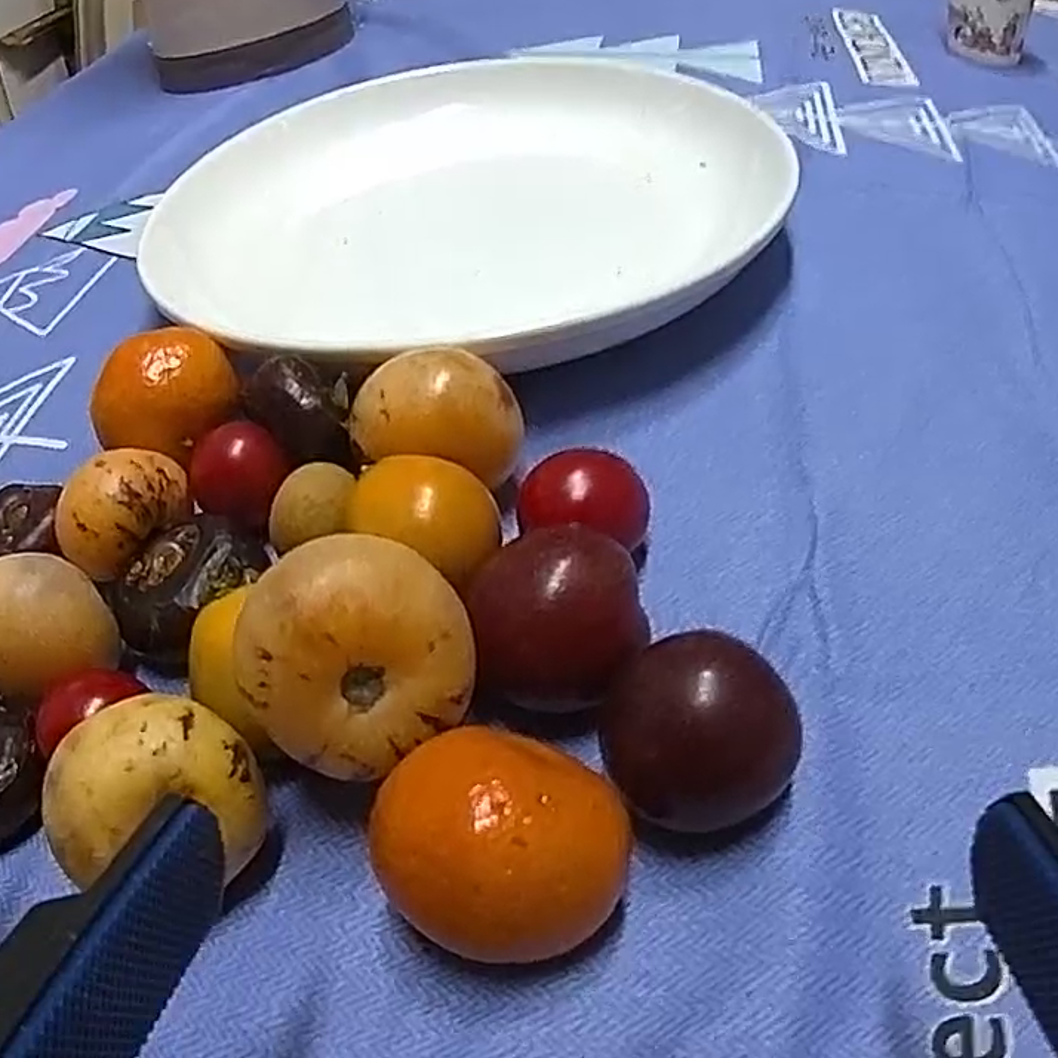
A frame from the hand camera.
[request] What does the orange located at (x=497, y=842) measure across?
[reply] About 4.5 centimetres.
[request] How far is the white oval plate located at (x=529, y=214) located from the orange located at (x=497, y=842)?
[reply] About 28.2 centimetres.
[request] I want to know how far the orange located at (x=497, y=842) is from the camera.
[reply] About 14.3 centimetres.
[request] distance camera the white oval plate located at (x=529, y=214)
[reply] About 35.5 centimetres.
